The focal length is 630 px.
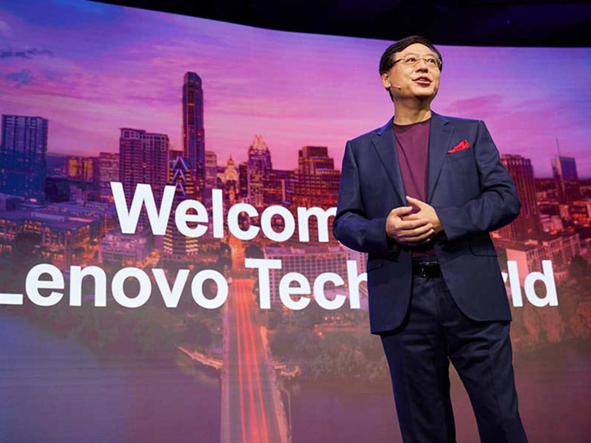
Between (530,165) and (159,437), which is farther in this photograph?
(530,165)

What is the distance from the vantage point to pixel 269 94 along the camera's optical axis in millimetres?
4053

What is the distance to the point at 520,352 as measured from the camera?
3.98 metres

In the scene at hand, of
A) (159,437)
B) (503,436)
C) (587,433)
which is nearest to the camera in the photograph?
(503,436)

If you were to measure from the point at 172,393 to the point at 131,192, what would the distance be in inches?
45.3

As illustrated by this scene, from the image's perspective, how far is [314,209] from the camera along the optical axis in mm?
3992

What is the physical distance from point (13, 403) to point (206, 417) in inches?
37.8

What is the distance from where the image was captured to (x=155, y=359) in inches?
132

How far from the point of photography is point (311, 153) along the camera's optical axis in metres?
4.06

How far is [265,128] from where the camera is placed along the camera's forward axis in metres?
3.98

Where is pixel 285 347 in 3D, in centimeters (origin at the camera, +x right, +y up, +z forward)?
(-6, -73, 360)

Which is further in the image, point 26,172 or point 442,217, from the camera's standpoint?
point 26,172

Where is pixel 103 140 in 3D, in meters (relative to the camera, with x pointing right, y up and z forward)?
(-1.11, 0.47, 3.62)

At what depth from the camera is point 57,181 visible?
11.4 feet

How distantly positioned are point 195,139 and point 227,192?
383 millimetres

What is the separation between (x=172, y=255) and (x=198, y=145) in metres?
0.71

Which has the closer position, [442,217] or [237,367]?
[442,217]

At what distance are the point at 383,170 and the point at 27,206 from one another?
2404 millimetres

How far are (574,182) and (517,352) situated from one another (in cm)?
135

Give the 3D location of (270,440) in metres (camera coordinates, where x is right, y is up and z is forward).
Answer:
(-0.13, -1.18, 3.37)

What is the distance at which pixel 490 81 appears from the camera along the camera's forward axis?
4.49 m

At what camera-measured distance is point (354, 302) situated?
381cm

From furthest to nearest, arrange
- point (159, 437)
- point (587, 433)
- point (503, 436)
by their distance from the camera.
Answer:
point (587, 433)
point (159, 437)
point (503, 436)
